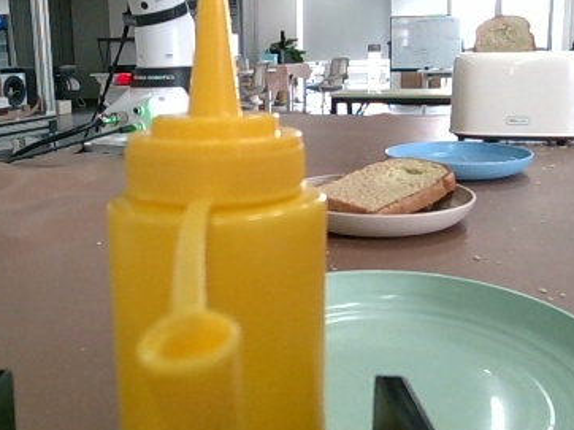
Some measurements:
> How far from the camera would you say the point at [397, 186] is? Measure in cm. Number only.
64.2
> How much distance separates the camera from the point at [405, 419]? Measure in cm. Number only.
12.9
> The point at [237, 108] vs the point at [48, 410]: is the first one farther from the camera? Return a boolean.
False
